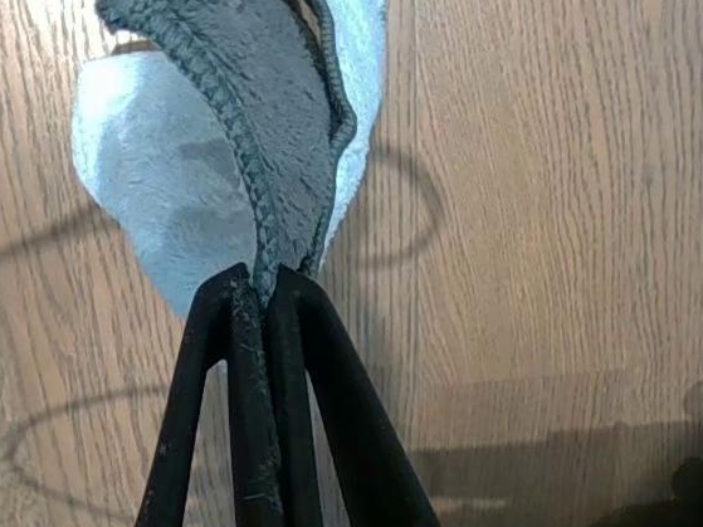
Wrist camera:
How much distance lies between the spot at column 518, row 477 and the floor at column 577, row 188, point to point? 19.4 centimeters
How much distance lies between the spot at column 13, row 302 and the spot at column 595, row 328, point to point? 35.3 centimeters
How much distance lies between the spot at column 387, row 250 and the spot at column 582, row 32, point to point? 15.1 centimeters
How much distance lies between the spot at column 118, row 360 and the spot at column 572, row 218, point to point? 27.9 centimeters
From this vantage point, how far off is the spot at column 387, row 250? 49.5 centimeters
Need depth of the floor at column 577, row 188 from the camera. 50.1 centimeters
